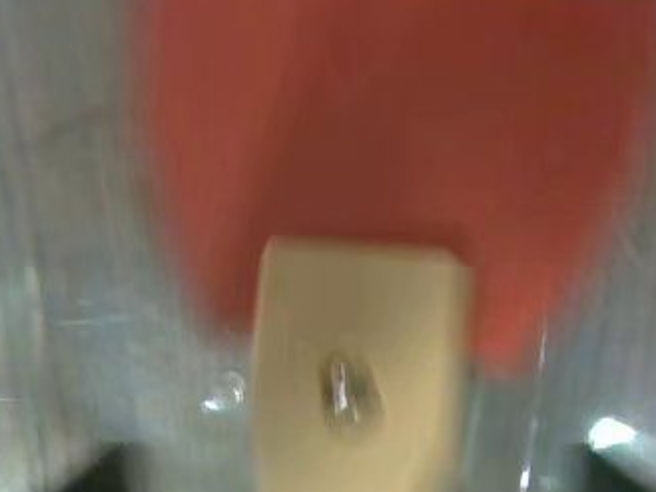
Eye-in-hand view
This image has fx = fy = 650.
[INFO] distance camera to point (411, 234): 109 mm
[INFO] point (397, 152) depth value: 107 mm
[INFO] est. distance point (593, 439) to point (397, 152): 112 mm
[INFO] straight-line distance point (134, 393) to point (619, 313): 125 mm
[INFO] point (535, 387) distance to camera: 168 mm
